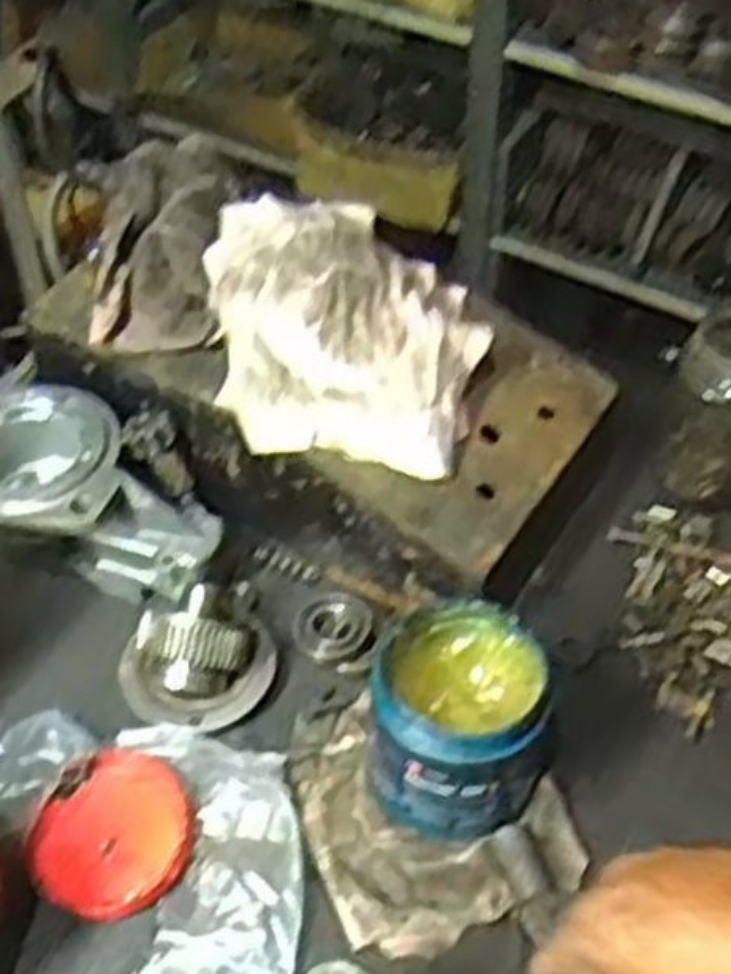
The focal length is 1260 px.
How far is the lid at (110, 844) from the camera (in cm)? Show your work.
Edges: (110, 747), (110, 923)
Real size ≈ 9.6 cm
Size in the image = 923 - 747 = 176 px
Depth = focal length * real size / size in the image = 1260 * 9.6 / 176 = 68.7 cm
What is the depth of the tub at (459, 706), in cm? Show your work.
Edges: (459, 601), (459, 844)
Real size ≈ 13.0 cm
Size in the image = 844 - 601 = 243 px
Depth = focal length * real size / size in the image = 1260 * 13.0 / 243 = 67.4 cm
